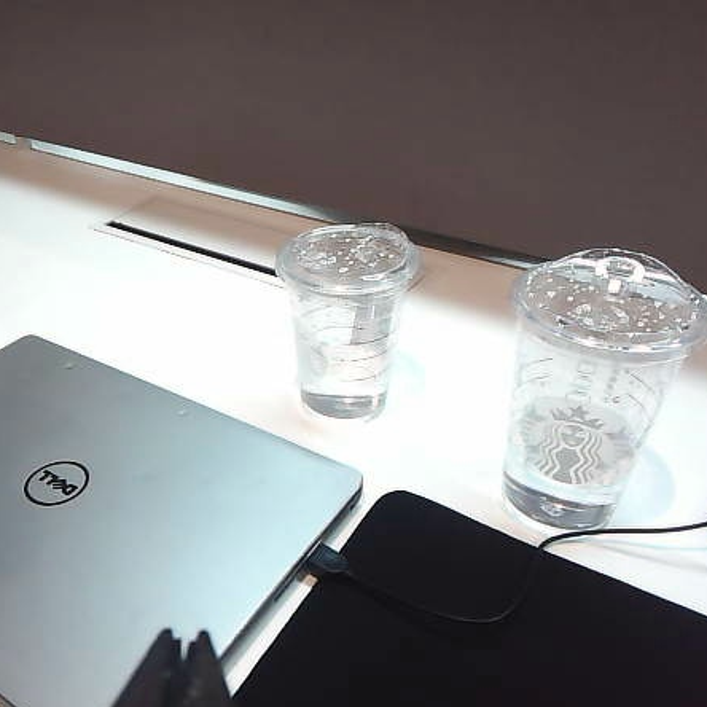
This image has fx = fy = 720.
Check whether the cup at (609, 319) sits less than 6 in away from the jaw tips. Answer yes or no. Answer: No
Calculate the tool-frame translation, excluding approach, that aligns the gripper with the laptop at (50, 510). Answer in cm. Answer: You'd move 12.3 cm left and 21.9 cm down.
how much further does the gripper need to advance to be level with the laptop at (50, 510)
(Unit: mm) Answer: About 272 mm, forward only.
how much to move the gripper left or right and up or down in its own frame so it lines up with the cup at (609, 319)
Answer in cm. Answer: Move the gripper 18.1 cm right and 8.3 cm down.
